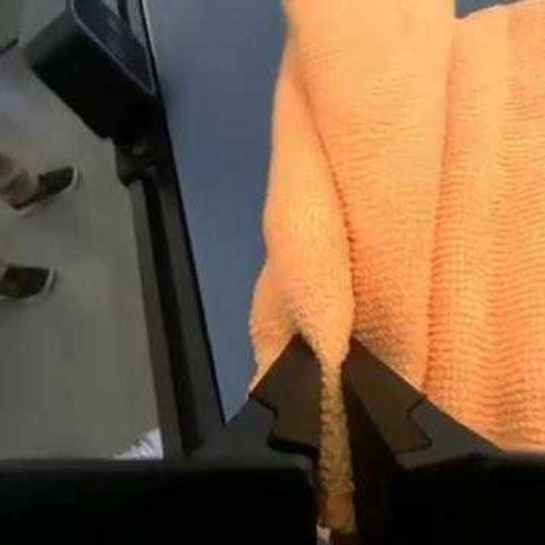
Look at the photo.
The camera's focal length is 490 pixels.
the towel seen at <510, 212> offset left or right of the jaws ... 4.7 cm right
lens-to-towel seen at <510, 212> distance ... 11.9 cm
Image-frame vertical shift to point the jaws at the towel seen at <510, 212> ... Up
